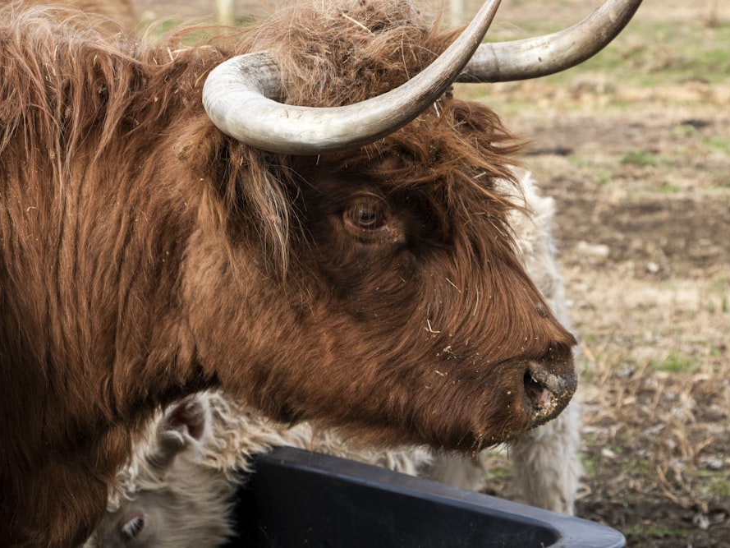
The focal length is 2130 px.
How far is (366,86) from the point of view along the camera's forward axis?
5.54m

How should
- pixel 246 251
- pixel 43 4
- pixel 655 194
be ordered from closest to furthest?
pixel 246 251, pixel 43 4, pixel 655 194

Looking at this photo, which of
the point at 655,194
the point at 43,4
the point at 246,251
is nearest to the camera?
the point at 246,251

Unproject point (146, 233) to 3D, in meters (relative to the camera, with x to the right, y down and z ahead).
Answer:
(-0.59, -0.11, 5.71)

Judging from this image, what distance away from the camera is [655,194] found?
19.6m

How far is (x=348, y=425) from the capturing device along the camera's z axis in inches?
238

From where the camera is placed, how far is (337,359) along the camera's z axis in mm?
5774

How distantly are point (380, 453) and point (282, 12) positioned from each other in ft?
8.87

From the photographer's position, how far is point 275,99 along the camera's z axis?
5.44 metres

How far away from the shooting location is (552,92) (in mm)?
29292

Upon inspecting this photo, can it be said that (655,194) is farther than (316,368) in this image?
Yes

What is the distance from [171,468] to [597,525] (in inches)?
90.9

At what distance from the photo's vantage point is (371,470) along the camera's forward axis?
7199 millimetres

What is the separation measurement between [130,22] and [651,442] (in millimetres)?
3884

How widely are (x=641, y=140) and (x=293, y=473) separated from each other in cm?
1686

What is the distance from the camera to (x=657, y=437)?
11.1m

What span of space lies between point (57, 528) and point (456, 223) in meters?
1.51

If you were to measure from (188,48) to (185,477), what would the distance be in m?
2.19

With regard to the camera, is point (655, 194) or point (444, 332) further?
point (655, 194)

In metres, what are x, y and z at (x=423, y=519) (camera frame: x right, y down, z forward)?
(0.19, 0.79, 6.83)

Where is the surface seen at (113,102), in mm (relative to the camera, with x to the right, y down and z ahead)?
(-678, -463, 5744)

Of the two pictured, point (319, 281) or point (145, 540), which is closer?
point (319, 281)

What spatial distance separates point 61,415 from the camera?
19.6 feet
